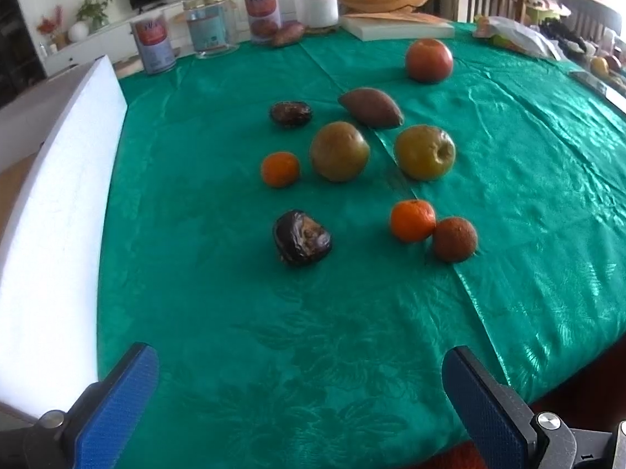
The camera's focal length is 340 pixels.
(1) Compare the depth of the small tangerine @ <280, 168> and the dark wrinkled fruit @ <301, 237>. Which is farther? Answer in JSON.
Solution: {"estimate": "small tangerine"}
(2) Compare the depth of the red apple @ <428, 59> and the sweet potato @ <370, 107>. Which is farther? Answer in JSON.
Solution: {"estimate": "red apple"}
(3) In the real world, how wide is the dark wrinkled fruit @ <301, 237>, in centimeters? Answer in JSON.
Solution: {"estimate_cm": 3.9}
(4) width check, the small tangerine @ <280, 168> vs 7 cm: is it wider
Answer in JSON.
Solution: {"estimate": false}
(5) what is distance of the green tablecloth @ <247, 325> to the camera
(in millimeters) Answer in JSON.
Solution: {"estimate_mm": 211}
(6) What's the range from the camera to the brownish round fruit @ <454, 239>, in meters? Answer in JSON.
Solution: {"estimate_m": 0.207}
